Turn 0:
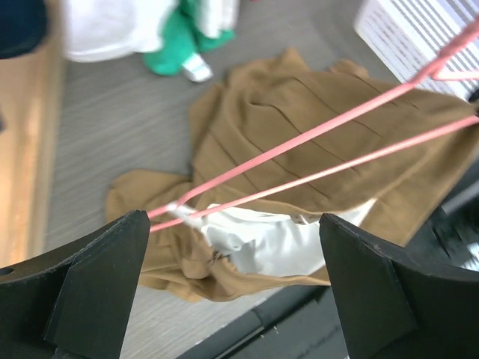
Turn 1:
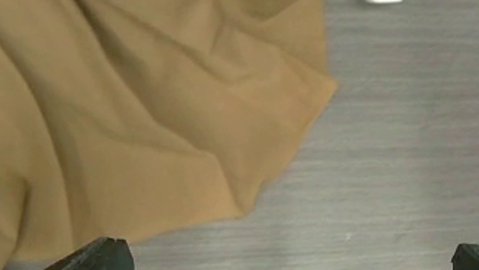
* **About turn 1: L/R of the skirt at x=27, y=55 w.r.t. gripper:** left
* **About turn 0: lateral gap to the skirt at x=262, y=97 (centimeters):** 3.8 right
